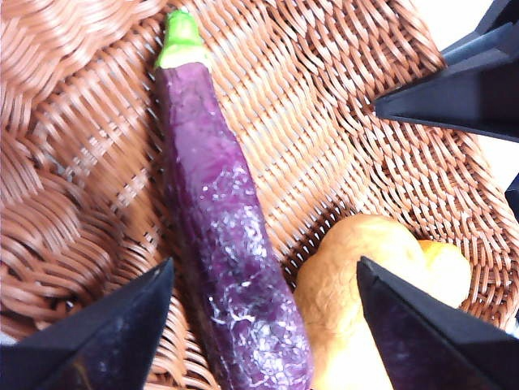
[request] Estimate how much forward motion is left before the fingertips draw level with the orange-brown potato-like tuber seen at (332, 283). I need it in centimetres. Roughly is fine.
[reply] 1cm
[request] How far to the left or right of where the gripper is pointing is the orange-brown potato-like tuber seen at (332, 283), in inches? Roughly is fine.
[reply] Right: 1in
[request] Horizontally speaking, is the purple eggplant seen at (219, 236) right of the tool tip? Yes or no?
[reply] No
